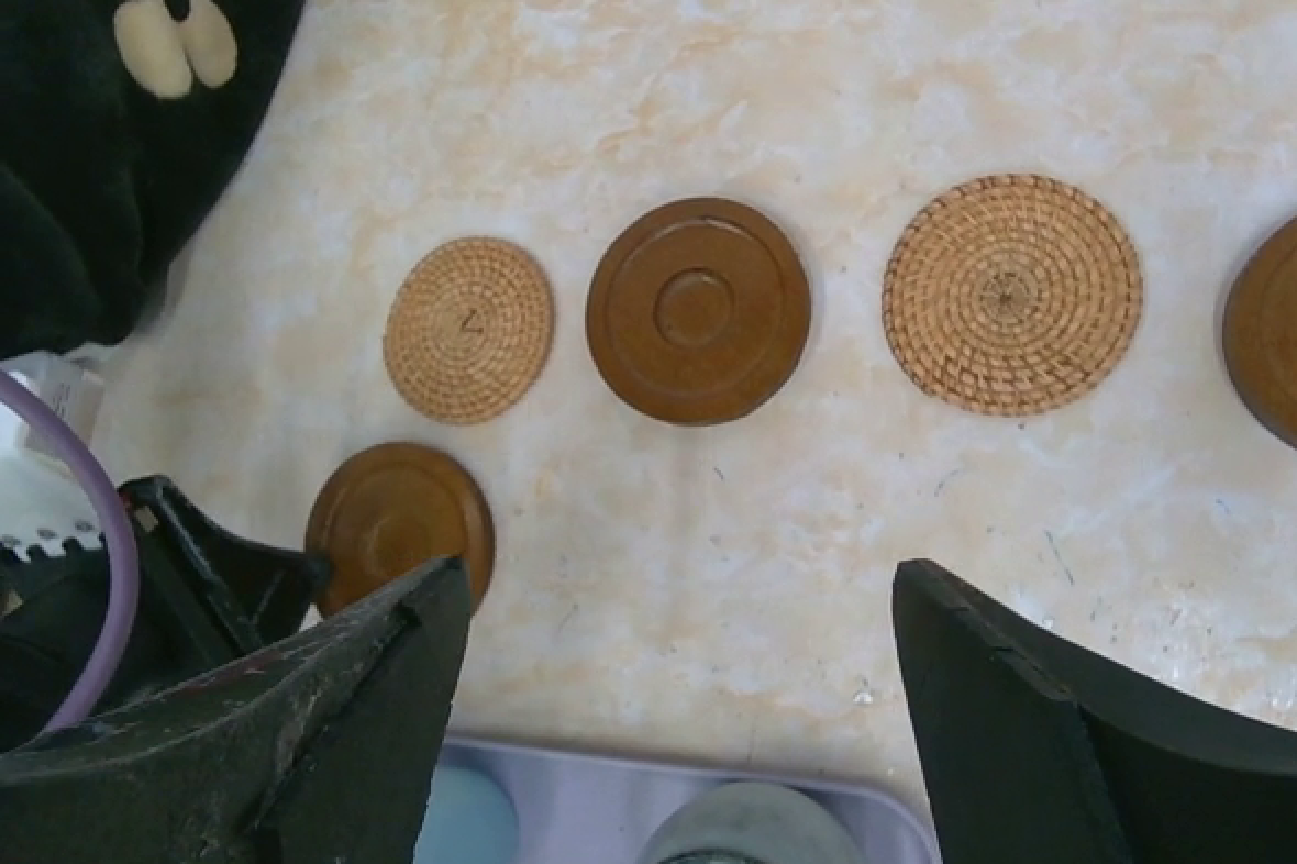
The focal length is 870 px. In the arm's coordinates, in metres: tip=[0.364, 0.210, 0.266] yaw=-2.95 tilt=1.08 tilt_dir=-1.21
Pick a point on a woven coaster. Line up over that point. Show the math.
Woven coaster: at (1014, 286)
Going straight down, the gripper lands at: (854, 601)
Error right in the picture ~ 0.074 m
Error up in the picture ~ 0.133 m
Picture right, in the arm's axes = (cos(yaw), sin(yaw)) = (cos(-2.95), sin(-2.95)) = (-0.982, -0.190)
Picture up, in the arm's axes = (-sin(yaw), cos(yaw)) = (0.190, -0.982)
Move = error right * picture right + error up * picture up = 0.074 * (-0.982, -0.190) + 0.133 * (0.190, -0.982) = (-0.047, -0.145) m
Goal = tip + move = (0.364, 0.210) + (-0.047, -0.145) = (0.317, 0.065) m
Distance to move = sqrt((-0.047)**2 + (-0.145)**2) = 0.152 m
Lined up already (within 0.02 m)? 0.152 >= 0.02, so no
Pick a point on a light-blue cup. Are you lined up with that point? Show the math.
Light-blue cup: at (467, 847)
Going straight down, the gripper lands at: (854, 601)
Error right in the picture ~ -0.160 m
Error up in the picture ~ -0.103 m
Picture right, in the arm's axes = (cos(yaw), sin(yaw)) = (cos(-2.95), sin(-2.95)) = (-0.982, -0.190)
Picture up, in the arm's axes = (-sin(yaw), cos(yaw)) = (0.190, -0.982)
Move = error right * picture right + error up * picture up = -0.160 * (-0.982, -0.190) + (-0.103) * (0.190, -0.982) = (0.138, 0.132) m
Goal = tip + move = (0.364, 0.210) + (0.138, 0.132) = (0.502, 0.342) m
Distance to move = sqrt(0.138**2 + 0.132**2) = 0.191 m
Lined up (within 0.02 m)? 0.191 >= 0.02, so no
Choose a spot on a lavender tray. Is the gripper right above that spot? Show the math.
Lavender tray: at (588, 805)
Going straight down, the gripper lands at: (854, 601)
Error right in the picture ~ -0.126 m
Error up in the picture ~ -0.094 m
Picture right, in the arm's axes = (cos(yaw), sin(yaw)) = (cos(-2.95), sin(-2.95)) = (-0.982, -0.190)
Picture up, in the arm's axes = (-sin(yaw), cos(yaw)) = (0.190, -0.982)
Move = error right * picture right + error up * picture up = -0.126 * (-0.982, -0.190) + (-0.094) * (0.190, -0.982) = (0.106, 0.116) m
Goal = tip + move = (0.364, 0.210) + (0.106, 0.116) = (0.470, 0.326) m
Distance to move = sqrt(0.106**2 + 0.116**2) = 0.157 m
Lined up (within 0.02 m)? 0.157 >= 0.02, so no
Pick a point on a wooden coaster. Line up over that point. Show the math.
Wooden coaster: at (700, 293)
Going straight down, the gripper lands at: (854, 601)
Error right in the picture ~ -0.067 m
Error up in the picture ~ 0.144 m
Picture right, in the arm's axes = (cos(yaw), sin(yaw)) = (cos(-2.95), sin(-2.95)) = (-0.982, -0.190)
Picture up, in the arm's axes = (-sin(yaw), cos(yaw)) = (0.190, -0.982)
Move = error right * picture right + error up * picture up = -0.067 * (-0.982, -0.190) + 0.144 * (0.190, -0.982) = (0.093, -0.129) m
Goal = tip + move = (0.364, 0.210) + (0.093, -0.129) = (0.457, 0.081) m
Distance to move = sqrt(0.093**2 + (-0.129)**2) = 0.159 m
Lined up already (within 0.02 m)? 0.159 >= 0.02, so no
